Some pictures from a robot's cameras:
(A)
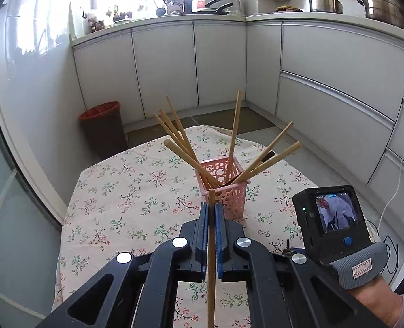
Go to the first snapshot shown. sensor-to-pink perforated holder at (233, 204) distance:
29.1 cm
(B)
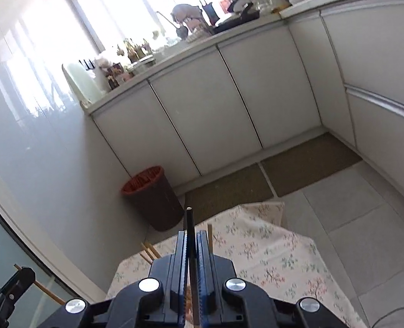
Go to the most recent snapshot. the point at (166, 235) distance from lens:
121.1 cm
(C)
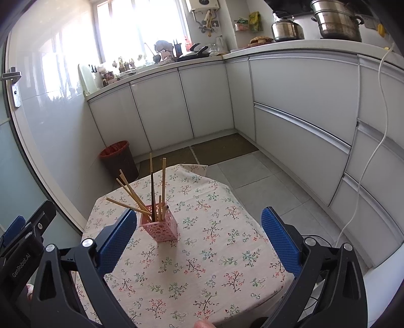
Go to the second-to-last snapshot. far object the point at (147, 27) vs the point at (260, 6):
the point at (147, 27)
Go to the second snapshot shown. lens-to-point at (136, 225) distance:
123.9 cm
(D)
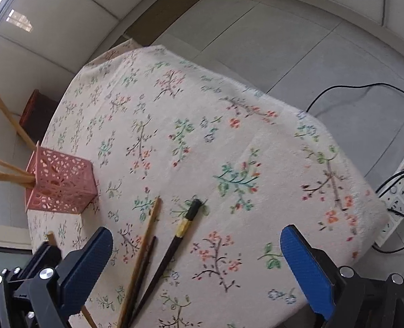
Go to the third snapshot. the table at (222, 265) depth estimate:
32.6 cm
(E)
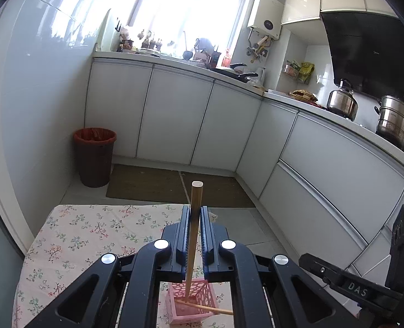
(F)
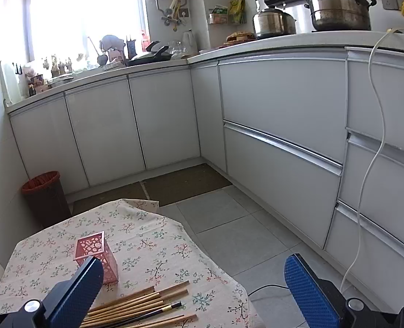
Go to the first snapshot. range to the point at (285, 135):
104.6 cm
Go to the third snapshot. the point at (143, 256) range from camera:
37.7 cm
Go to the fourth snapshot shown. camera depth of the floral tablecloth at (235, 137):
19.0 cm
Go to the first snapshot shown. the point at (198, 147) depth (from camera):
51.6 cm
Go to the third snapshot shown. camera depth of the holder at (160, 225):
37.3 cm
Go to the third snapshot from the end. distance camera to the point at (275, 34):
49.4 cm
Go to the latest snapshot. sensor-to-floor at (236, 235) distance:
93.1 cm
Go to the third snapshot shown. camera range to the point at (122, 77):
129.1 cm
